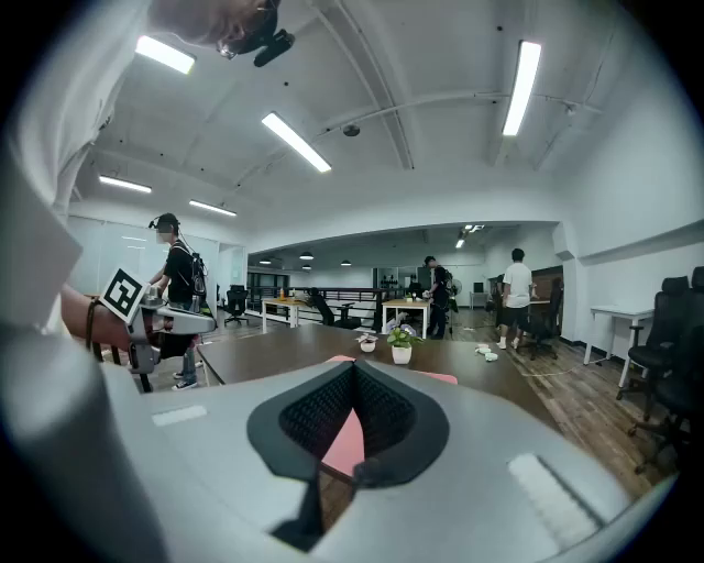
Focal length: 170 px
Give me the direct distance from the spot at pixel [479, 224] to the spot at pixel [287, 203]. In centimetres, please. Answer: 438 cm.
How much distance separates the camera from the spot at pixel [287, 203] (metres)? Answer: 4.03 m.
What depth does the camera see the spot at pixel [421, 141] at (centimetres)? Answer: 212 cm.
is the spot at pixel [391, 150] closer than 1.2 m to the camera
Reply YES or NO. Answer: NO.
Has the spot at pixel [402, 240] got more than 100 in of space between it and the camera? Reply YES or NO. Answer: YES.
